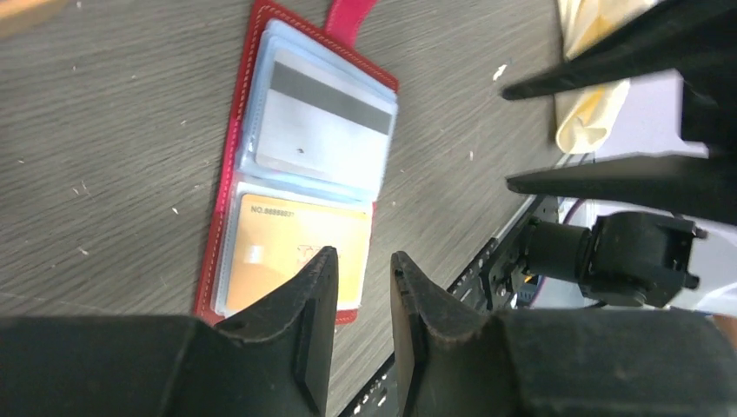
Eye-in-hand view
Question: Order pixel (527, 209) and pixel (467, 274) by distance to the camera: which is closest?
[A] pixel (467, 274)
[B] pixel (527, 209)
Answer: A

Question: How far is pixel (370, 359) away from pixel (200, 277)?
[A] 0.092 m
[B] 0.145 m
[C] 0.058 m
[D] 0.230 m
Answer: B

Question: the camera and pixel (52, 300) more than 0.2 m apart?
[A] No
[B] Yes
Answer: A

